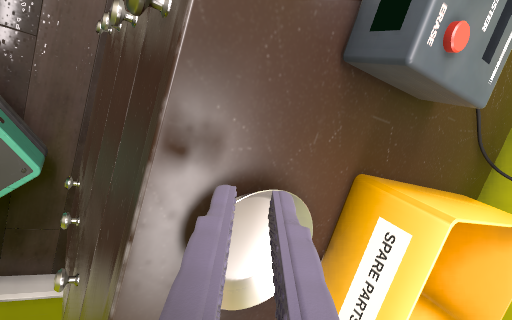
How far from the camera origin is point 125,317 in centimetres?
20.7

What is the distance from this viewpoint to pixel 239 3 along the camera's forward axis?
0.581ft

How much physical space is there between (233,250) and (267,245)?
31mm

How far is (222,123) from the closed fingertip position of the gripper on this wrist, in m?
0.059

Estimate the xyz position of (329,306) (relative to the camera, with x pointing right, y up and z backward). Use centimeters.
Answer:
(2.1, -4.2, -8.6)

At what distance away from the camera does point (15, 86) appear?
812mm

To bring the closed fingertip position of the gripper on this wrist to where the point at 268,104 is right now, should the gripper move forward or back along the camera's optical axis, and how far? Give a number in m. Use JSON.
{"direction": "forward", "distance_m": 0.042}

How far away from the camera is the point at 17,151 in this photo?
66.0 cm

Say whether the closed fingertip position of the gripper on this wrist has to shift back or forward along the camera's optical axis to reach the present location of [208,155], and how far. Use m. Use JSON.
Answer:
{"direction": "forward", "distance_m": 0.032}

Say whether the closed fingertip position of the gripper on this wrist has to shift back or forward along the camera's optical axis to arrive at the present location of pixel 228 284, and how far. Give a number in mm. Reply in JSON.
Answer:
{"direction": "forward", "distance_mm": 72}

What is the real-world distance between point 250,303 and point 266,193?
3.54 inches

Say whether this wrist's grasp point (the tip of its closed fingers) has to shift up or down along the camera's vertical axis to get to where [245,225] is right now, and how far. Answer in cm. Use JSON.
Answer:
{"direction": "down", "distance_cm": 2.7}

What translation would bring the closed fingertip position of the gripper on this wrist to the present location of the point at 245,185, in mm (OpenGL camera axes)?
(-6, 4, -54)

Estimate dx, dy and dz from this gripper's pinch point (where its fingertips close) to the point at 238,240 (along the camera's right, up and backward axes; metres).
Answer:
(-0.012, -0.039, -0.066)

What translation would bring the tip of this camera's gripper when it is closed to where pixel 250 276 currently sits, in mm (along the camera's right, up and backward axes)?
(-3, -74, -84)

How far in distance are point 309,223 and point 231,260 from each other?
2.68 inches

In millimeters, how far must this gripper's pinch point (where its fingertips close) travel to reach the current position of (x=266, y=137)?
64

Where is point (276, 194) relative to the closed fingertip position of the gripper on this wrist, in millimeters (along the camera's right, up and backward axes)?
(13, 5, 8)

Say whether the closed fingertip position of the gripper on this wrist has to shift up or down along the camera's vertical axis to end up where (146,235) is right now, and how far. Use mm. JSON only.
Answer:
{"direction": "down", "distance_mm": 26}

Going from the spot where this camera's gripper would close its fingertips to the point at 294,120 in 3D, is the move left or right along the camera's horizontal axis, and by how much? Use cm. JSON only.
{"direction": "right", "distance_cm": 3.0}
